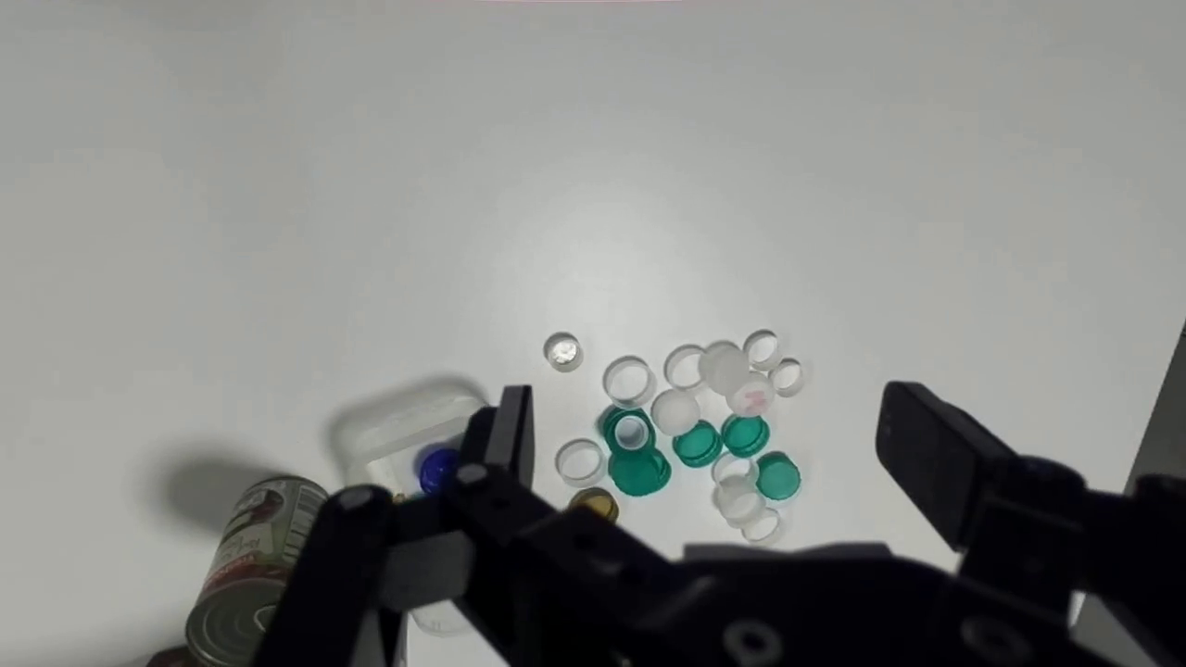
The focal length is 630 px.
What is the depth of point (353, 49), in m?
0.378
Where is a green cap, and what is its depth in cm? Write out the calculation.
Pixel: (747, 429)
Endpoints: (723, 436), (769, 436)
Apparent size = 769 - 723 = 46 px
Actual size ≈ 4.2 cm
Distance from the camera = focal length · actual size / apparent size = 630 · 4.2 / 46 = 57.5 cm
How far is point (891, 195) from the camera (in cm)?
50.4
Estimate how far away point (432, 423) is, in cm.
48.0
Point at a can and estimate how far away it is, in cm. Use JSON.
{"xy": [273, 512], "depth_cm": 43.1}
